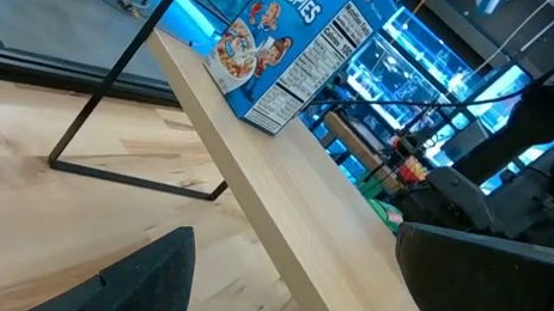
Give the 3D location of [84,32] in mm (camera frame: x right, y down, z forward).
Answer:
(-1278, -812, 2543)

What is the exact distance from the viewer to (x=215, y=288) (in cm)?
35.2

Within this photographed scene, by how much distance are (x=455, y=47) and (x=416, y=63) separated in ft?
1.044

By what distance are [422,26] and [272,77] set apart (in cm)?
347.9

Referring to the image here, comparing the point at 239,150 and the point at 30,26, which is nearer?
the point at 239,150

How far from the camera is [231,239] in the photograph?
17.05 inches

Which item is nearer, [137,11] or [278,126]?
[278,126]

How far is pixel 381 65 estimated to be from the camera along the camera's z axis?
3.502 m

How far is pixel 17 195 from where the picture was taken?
0.267 m

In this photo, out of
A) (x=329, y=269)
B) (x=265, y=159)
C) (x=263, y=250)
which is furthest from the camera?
(x=263, y=250)

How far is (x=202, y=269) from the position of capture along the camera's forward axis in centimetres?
35.8

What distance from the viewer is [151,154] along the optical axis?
1.466 feet

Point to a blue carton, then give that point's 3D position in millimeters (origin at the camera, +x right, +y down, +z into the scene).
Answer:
(292,34), at (9, -77, 251)

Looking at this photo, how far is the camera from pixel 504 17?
3.220 metres

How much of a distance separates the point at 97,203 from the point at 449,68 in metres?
3.503

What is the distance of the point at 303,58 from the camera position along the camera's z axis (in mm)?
248

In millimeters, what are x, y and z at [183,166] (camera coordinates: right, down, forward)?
(-117, 14, 480)

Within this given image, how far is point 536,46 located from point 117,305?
3840 millimetres
